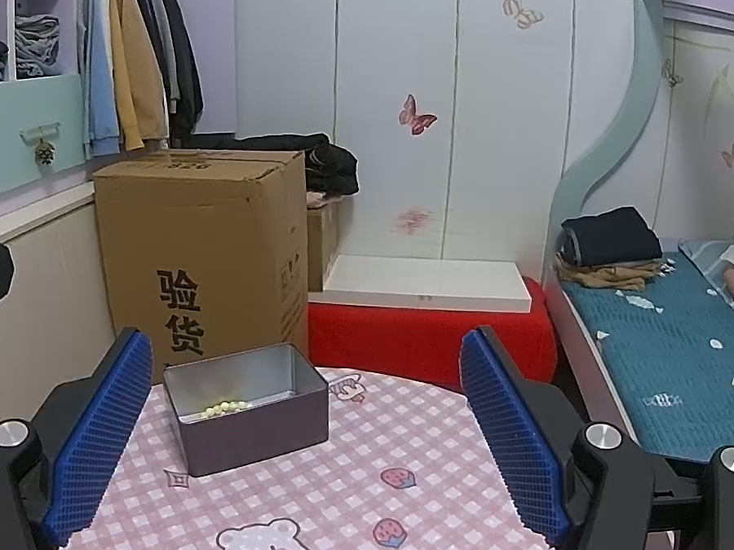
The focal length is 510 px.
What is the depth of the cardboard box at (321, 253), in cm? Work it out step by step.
Actual size ≈ 26.9 cm
Edge pixels: (319, 292), (325, 203)
Size in pixels = √((325 - 319)² + (292 - 203)²) = 89 px
Depth = focal length · actual size / size in pixels = 510 · 26.9 / 89 = 154.1 cm
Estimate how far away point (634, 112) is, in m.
1.444
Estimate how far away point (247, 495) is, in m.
0.392
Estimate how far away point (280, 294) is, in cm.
115.4
